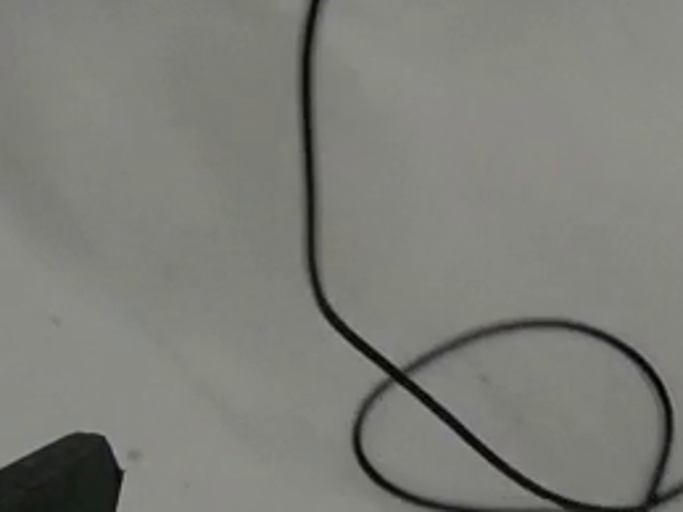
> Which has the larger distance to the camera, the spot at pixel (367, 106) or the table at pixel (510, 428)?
The spot at pixel (367, 106).
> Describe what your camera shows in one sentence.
A thin black cable runs down and curls into a loop on a light grey surface, with a dark gripper finger tip at the lower left.
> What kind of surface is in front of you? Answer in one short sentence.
It is a plain, light grey surface with a few faint specks.
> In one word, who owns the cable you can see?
Unknown
